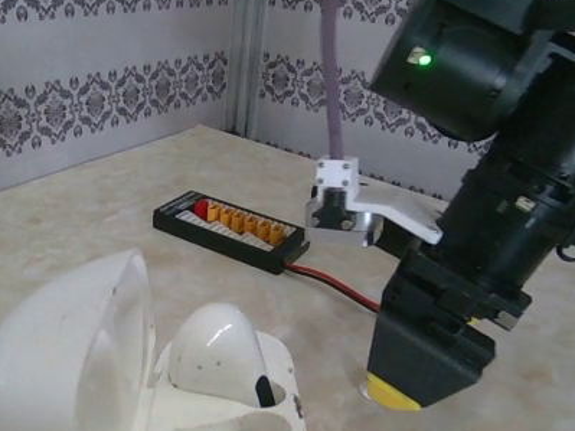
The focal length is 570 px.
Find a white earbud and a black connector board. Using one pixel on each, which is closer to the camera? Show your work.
White earbud: pixel (215, 359), depth: about 7.7 cm
Black connector board: pixel (263, 241), depth: about 52.2 cm
Comparison: 7.7 < 52.2
Closer to the camera: white earbud
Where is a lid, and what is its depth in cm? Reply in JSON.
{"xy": [67, 363], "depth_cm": 5.8}
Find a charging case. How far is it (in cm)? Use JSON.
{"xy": [87, 425], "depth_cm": 5.7}
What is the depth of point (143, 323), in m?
0.085
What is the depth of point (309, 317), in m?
0.454
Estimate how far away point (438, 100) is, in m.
0.267
